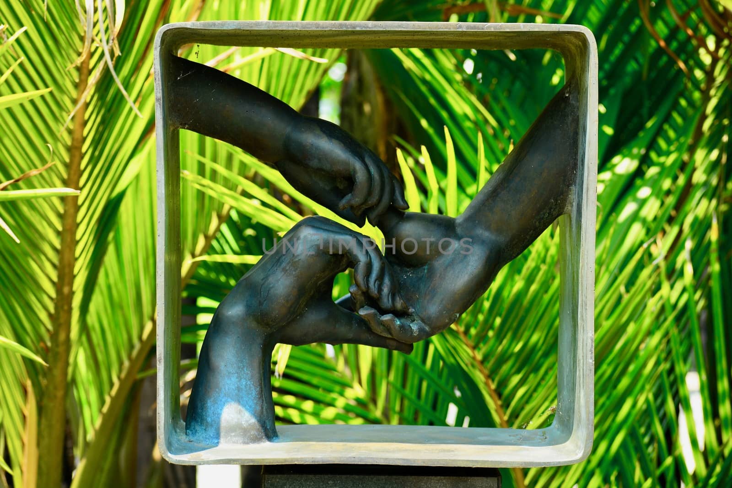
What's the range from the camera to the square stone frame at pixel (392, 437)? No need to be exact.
Somewhere near 1.5 m.
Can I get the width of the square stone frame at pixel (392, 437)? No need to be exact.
I'd put it at 0.6 m.
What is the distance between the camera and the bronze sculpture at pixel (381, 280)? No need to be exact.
About 1.5 m from the camera.
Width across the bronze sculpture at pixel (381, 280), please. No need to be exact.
That'd be about 0.5 m.
